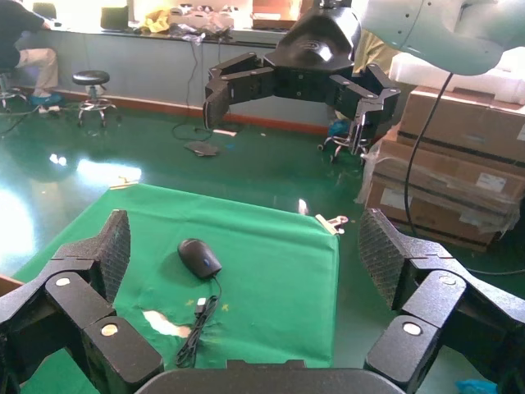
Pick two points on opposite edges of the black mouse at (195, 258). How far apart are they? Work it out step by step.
True size ≈ 5.7 cm
Edges: (186, 266), (210, 249)
Apparent size = sqrt((210 - 186)^2 + (266 - 249)^2) = 29 px
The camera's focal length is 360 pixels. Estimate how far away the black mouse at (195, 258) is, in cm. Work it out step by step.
Depth = focal length * true size / apparent size = 360 * 5.7 / 29 = 70.8 cm
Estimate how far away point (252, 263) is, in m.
0.709
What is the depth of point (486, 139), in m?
1.461
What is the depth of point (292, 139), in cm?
285.9
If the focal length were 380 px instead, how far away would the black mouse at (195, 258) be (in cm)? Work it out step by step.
Depth = focal length * true size / apparent size = 380 * 5.7 / 29 = 74.7 cm
